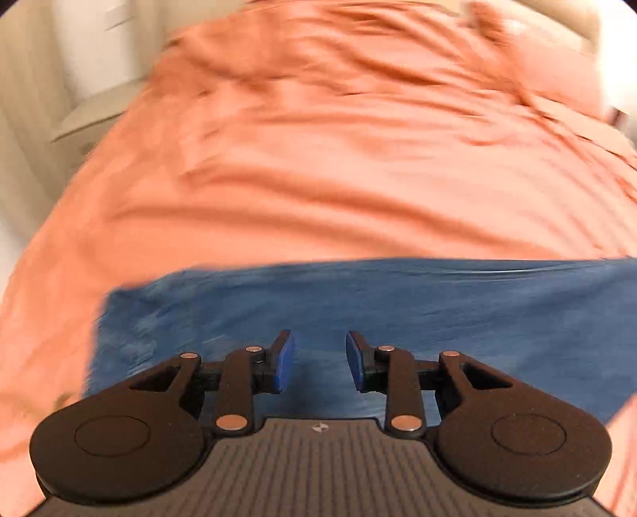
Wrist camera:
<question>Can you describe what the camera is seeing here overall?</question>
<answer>A black two-fingered gripper is in the foreground, in front of a bed with rumpled orange bedding. A piece of blue denim clothing lies across the bed. Behind it are an orange pillow and a pale bedside table.</answer>
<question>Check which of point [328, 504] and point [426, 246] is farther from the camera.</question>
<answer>point [426, 246]</answer>
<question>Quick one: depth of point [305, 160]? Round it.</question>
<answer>39 cm</answer>
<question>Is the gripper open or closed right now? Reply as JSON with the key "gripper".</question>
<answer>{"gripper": "open"}</answer>
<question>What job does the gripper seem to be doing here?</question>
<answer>Handling or folding clothing on a bed</answer>
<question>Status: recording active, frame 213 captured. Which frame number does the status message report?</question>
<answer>Frame 213</answer>
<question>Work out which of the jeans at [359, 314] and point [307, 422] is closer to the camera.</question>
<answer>point [307, 422]</answer>
